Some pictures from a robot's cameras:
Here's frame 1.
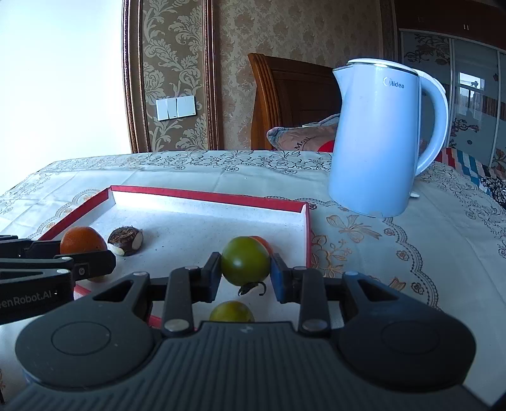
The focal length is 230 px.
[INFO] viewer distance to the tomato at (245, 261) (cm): 12.5
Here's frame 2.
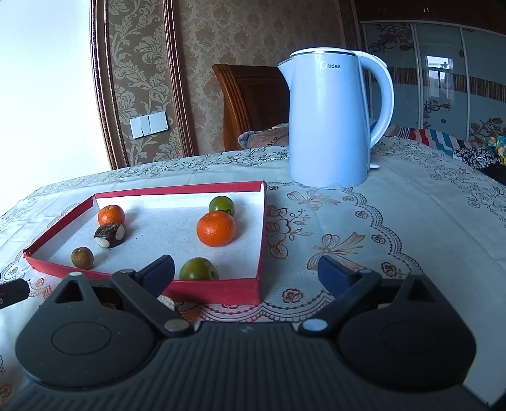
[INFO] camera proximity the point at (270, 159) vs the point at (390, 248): point at (390, 248)
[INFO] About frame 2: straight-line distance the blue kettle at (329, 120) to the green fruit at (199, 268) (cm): 29.1
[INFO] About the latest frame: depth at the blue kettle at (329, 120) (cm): 33.9
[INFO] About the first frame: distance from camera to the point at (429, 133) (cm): 249.0
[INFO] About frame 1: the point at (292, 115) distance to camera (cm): 124.4
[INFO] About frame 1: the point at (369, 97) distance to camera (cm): 27.5
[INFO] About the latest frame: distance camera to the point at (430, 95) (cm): 227.2
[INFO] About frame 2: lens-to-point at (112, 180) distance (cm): 55.7
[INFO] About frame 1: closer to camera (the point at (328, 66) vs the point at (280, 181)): point at (280, 181)
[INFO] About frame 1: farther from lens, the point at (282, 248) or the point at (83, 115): point at (83, 115)
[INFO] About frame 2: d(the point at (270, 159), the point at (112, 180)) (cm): 41.6
